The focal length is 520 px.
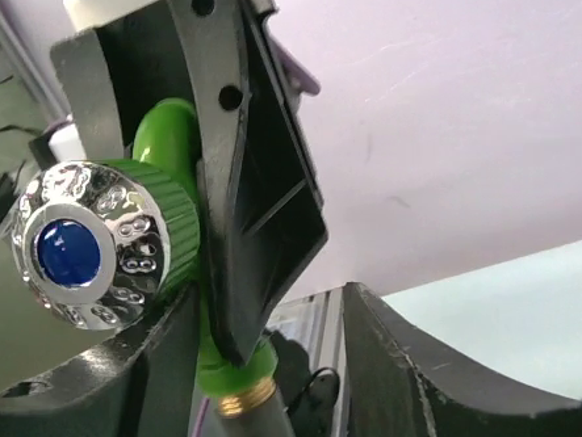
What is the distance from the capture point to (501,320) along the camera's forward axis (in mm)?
625

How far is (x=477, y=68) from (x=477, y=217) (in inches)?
8.39

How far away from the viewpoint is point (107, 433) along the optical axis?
66 millimetres

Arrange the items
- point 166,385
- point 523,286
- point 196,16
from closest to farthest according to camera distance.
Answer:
1. point 166,385
2. point 196,16
3. point 523,286

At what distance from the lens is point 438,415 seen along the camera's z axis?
63mm

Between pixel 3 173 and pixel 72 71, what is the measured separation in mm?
733

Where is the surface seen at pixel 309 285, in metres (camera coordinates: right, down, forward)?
(0.030, 0.112, 0.861)

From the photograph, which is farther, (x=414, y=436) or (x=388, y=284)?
(x=388, y=284)

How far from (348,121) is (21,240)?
0.649m

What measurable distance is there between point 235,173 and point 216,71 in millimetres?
36

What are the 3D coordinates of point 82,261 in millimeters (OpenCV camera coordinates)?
(-44, 9, 107)

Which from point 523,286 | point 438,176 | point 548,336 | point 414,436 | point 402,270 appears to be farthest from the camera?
point 402,270

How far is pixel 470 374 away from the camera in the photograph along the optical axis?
8.1 centimetres

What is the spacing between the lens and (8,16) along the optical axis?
2.402ft

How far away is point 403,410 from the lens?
0.079 metres

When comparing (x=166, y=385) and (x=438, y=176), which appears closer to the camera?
(x=166, y=385)

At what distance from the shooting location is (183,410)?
0.381ft

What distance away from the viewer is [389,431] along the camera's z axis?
0.089 metres

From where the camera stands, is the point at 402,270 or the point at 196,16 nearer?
the point at 196,16

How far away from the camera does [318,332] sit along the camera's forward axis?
764 mm

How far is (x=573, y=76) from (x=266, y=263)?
2.100ft

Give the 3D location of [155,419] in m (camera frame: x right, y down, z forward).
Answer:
(-0.024, 0.036, 0.091)

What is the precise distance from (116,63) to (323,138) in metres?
0.577
